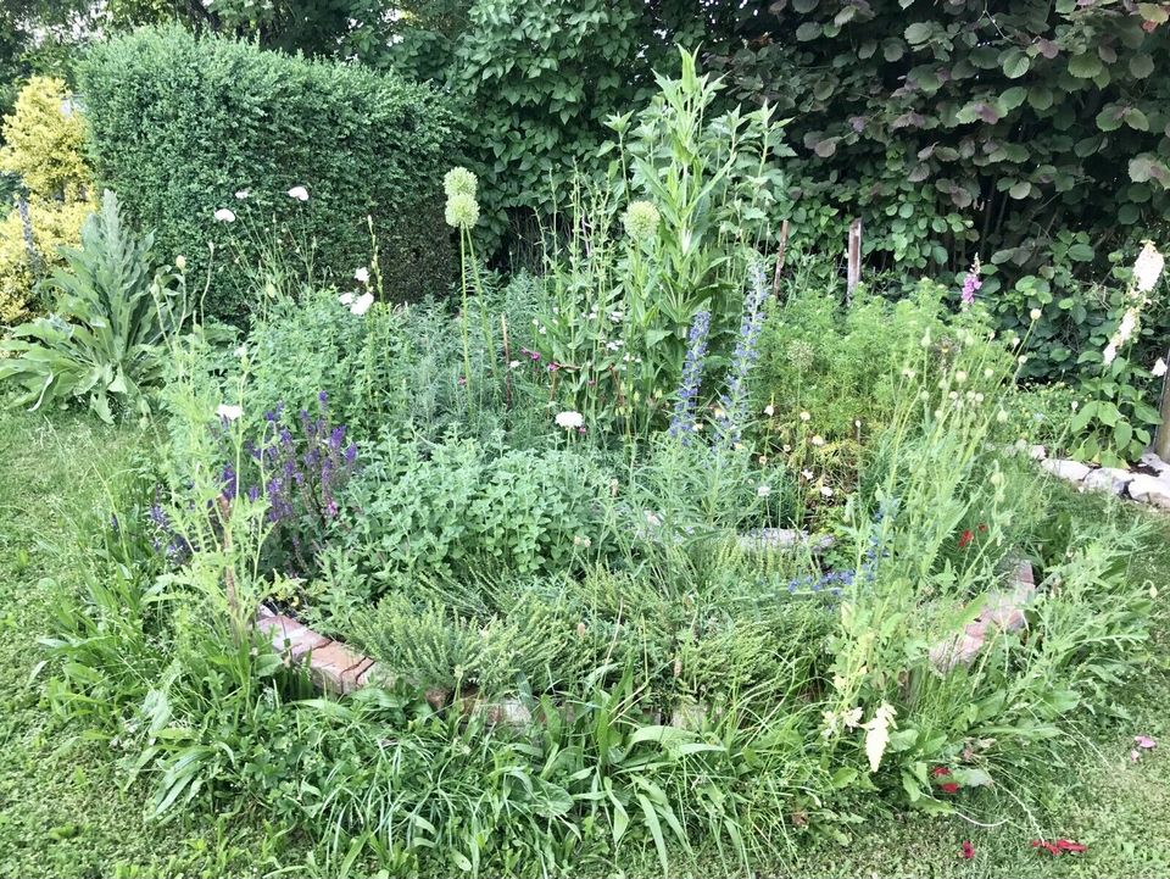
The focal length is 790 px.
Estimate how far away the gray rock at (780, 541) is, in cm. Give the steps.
Endpoints: (737, 538), (834, 540)
Actual span: about 34.1 cm
Span in pixels = sqrt((834 - 737)^2 + (540 - 538)^2) = 97 px
Depth = focal length * actual span / span in pixels = 790 * 34.1 / 97 = 277.7 cm
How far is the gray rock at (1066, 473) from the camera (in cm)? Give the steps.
Endpoints: (1041, 461), (1086, 477)
Actual span: about 24.1 cm
Span in pixels = sqrt((1086 - 1041)^2 + (477 - 461)^2) = 48 px
Depth = focal length * actual span / span in pixels = 790 * 24.1 / 48 = 396.6 cm
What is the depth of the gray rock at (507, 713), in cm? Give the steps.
Endpoints: (475, 706), (532, 715)
Actual span: about 16.0 cm
Span in pixels = sqrt((532 - 475)^2 + (715 - 706)^2) = 58 px
Depth = focal length * actual span / span in pixels = 790 * 16.0 / 58 = 217.9 cm
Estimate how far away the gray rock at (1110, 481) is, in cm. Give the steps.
Endpoints: (1086, 476), (1128, 483)
Actual span: about 21.5 cm
Span in pixels = sqrt((1128 - 1086)^2 + (483 - 476)^2) = 43 px
Depth = focal length * actual span / span in pixels = 790 * 21.5 / 43 = 395.0 cm
